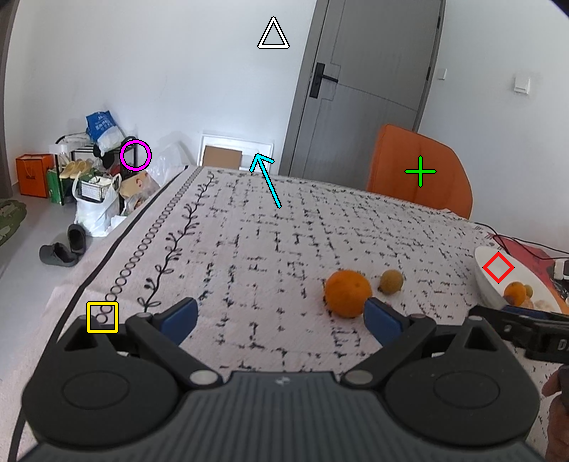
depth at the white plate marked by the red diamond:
33 centimeters
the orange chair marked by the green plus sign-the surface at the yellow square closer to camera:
the surface at the yellow square
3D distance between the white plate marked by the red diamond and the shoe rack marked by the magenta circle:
195 centimeters
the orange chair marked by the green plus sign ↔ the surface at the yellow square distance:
93 centimeters
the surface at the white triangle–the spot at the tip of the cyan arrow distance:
82 centimeters
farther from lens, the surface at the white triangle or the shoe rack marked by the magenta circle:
the shoe rack marked by the magenta circle
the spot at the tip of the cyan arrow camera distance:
164 centimeters
